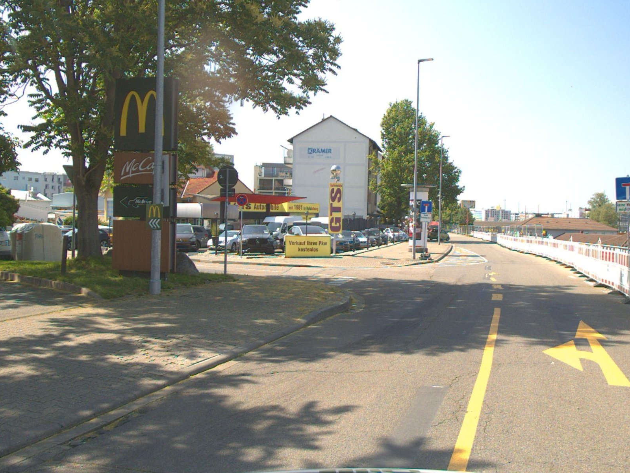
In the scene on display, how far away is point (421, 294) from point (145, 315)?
7.57 meters

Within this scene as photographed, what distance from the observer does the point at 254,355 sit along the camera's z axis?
27.7ft

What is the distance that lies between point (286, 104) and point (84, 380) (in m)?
11.7

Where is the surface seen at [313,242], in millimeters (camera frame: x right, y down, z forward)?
(-89, 277, 33362)

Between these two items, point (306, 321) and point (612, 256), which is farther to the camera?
point (612, 256)

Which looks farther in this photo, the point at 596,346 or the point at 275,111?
the point at 275,111

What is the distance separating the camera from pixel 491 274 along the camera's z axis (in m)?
23.1

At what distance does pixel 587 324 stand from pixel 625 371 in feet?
12.2

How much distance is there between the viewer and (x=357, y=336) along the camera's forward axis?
9819mm

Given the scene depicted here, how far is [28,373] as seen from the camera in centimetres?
662

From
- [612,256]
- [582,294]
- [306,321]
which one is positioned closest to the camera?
[306,321]

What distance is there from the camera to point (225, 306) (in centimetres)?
1186

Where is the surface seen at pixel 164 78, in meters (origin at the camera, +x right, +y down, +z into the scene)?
(-3.08, -3.08, 13.11)

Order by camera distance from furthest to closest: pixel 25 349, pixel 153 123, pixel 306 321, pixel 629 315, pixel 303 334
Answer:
pixel 153 123 > pixel 629 315 > pixel 306 321 > pixel 303 334 > pixel 25 349

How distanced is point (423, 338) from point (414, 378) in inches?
102

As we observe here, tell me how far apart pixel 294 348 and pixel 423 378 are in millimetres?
2454

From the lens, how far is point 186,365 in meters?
7.37

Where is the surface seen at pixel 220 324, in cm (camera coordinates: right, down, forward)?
(-147, 130, 990)

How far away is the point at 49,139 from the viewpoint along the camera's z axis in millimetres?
14764

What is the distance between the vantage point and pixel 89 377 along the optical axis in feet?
21.4

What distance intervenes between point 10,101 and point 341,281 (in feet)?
32.5

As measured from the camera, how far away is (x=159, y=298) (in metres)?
12.5

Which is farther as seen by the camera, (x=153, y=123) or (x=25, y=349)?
(x=153, y=123)
